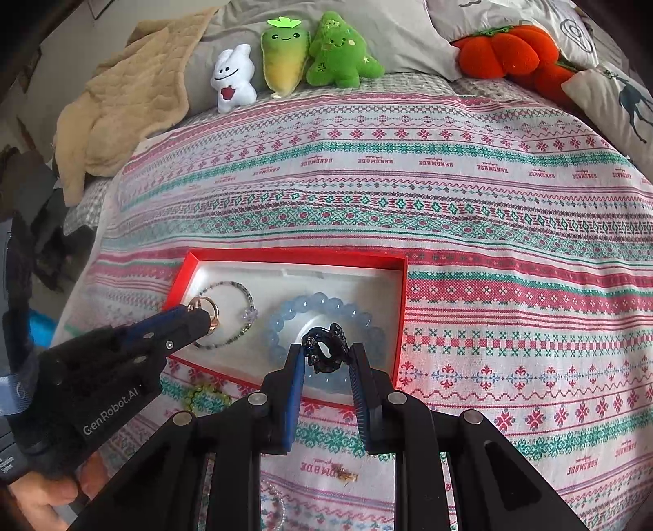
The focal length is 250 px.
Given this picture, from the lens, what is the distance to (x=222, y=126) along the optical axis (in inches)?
13.96

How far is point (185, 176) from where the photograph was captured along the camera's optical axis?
0.353 metres

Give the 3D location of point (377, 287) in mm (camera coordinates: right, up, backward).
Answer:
(32, 0, -158)

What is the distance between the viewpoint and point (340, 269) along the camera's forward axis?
0.169 meters

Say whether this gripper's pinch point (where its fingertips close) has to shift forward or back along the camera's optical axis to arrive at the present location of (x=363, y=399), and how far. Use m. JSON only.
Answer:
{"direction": "back", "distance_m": 0.050}

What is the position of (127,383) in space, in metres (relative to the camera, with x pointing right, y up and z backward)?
(-0.085, -0.040, -0.076)

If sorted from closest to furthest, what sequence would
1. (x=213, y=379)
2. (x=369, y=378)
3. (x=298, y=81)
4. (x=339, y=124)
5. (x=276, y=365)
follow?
1. (x=369, y=378)
2. (x=276, y=365)
3. (x=213, y=379)
4. (x=339, y=124)
5. (x=298, y=81)

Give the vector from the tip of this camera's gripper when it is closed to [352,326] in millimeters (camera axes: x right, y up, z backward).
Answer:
(14, 13, -21)

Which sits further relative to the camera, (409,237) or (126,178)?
(126,178)

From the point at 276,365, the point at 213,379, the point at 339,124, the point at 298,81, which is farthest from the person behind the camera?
the point at 298,81

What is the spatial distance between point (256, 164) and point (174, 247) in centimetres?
16.0

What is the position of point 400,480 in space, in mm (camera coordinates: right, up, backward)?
(19, -49, -48)

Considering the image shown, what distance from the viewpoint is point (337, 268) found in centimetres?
17.0

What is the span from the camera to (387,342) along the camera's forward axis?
139 millimetres

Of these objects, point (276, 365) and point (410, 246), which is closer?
point (276, 365)

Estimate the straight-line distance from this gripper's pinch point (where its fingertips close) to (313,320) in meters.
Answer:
0.039

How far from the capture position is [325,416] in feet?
0.535

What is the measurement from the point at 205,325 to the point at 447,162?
0.957 feet

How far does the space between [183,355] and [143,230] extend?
0.265 metres

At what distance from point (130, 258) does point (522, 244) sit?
492 millimetres

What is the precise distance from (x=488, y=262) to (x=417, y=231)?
6.8 centimetres

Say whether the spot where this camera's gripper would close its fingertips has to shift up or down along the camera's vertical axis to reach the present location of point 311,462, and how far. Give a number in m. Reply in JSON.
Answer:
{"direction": "down", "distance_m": 0.087}

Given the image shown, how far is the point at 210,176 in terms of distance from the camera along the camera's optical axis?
1.106 feet

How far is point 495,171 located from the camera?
0.727ft

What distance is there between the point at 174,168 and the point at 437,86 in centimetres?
58.0

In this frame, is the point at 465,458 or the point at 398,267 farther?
the point at 398,267

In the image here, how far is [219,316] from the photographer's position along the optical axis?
0.589 feet
